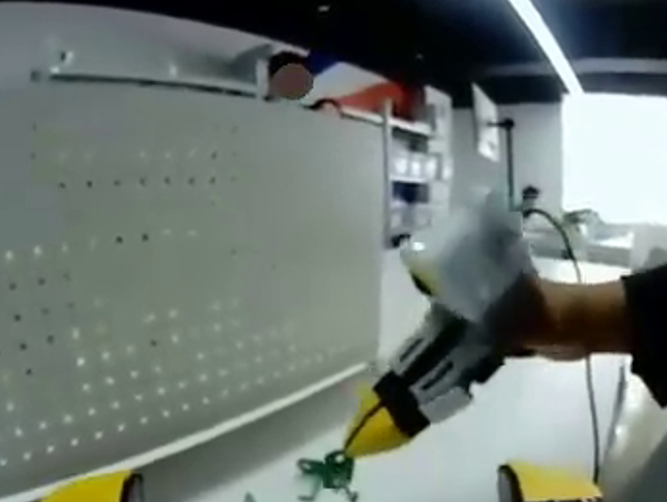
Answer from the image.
If you stretched a string from the point at (x=116, y=58) straight to the white pegboard mounting plate at (x=77, y=274), how long would it be, in m? Answer in a sentence.
The distance from the point at (x=116, y=58) to the white pegboard mounting plate at (x=77, y=274) is 2.81m.
Need depth of the point at (x=541, y=295) from the camera. I need it in m. Answer in a sentence.
Relative to the camera, the point at (x=541, y=295) sits at a depth of 0.25m.
Of the point at (x=172, y=481) and the point at (x=650, y=149), which one is farther from the camera? Answer in a sentence.
Seen from the camera, of the point at (x=650, y=149) and the point at (x=172, y=481) the further one is the point at (x=650, y=149).
Determine whether the white pegboard mounting plate at (x=77, y=274) or the point at (x=642, y=118) is closer to the camera. Answer in a sentence.
Of the white pegboard mounting plate at (x=77, y=274) and the point at (x=642, y=118), the lower depth value goes to the white pegboard mounting plate at (x=77, y=274).
